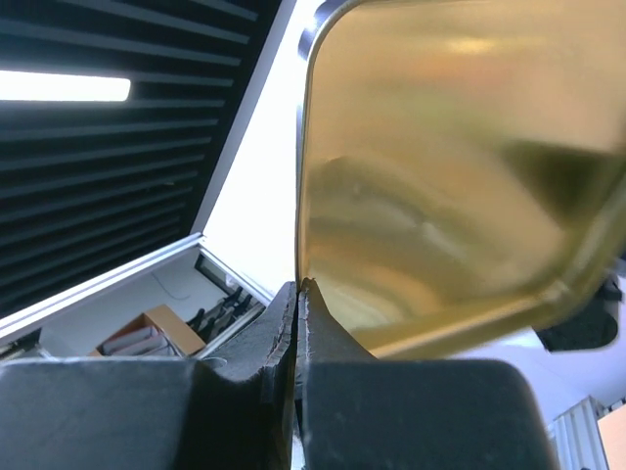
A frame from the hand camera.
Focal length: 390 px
Q: Along the viewing direction, how far away is point (117, 261)?
Options: 2798 millimeters | 1421 millimeters
A: 2798 millimeters
Q: Tell me the distance from the viewpoint to point (405, 233).
Options: 240 millimeters | 141 millimeters
A: 141 millimeters
Q: I'd like the distance from the camera to point (61, 15).
Options: 1410 millimeters | 1002 millimeters
A: 1410 millimeters
Q: What is the depth value of point (191, 294)?
Options: 4498 millimeters | 3049 millimeters
A: 3049 millimeters
